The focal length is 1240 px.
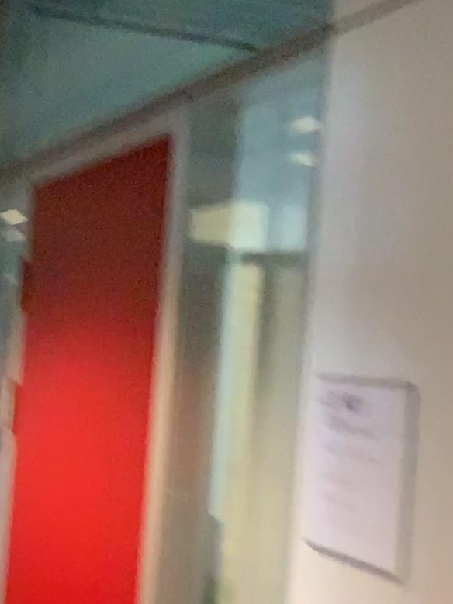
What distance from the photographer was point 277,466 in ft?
6.57

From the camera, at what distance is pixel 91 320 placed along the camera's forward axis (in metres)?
2.59

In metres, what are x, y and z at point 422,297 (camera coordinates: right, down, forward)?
(0.22, -0.01, 1.42)

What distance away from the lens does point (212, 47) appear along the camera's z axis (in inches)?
178

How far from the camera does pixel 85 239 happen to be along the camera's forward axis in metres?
2.67

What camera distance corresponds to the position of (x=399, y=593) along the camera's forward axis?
1.41 m

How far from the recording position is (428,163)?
56.9 inches

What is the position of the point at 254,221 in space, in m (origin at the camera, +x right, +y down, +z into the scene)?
(0.04, -0.13, 2.03)

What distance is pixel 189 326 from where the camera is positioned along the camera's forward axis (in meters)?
2.13

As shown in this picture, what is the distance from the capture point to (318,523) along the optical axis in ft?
5.39

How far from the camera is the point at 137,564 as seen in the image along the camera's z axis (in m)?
2.20
